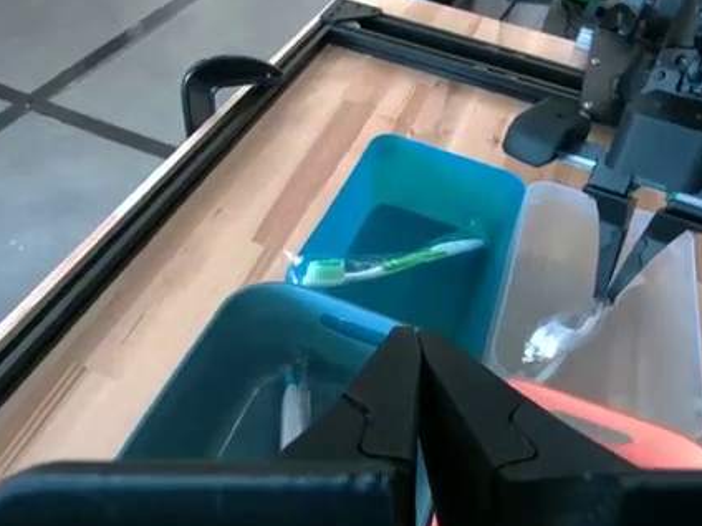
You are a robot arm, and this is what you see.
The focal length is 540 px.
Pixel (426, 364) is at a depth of 8.8 centimeters.
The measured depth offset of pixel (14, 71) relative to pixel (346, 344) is 170.3 centimeters.
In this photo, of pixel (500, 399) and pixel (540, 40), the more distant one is pixel (540, 40).
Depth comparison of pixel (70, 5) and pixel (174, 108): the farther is pixel (70, 5).
